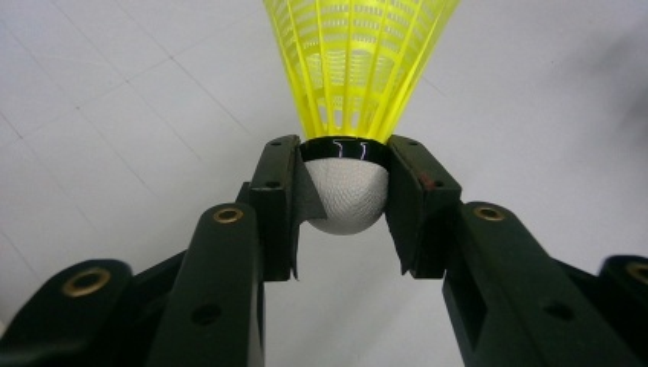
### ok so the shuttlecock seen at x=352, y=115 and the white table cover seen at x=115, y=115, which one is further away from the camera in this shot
white table cover

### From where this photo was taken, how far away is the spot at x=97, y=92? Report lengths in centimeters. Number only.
19.1

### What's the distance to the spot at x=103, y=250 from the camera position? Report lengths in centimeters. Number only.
15.8

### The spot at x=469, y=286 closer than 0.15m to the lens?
yes

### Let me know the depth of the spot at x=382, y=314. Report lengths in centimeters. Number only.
16.7

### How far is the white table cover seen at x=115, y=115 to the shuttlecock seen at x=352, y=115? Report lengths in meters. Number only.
0.154

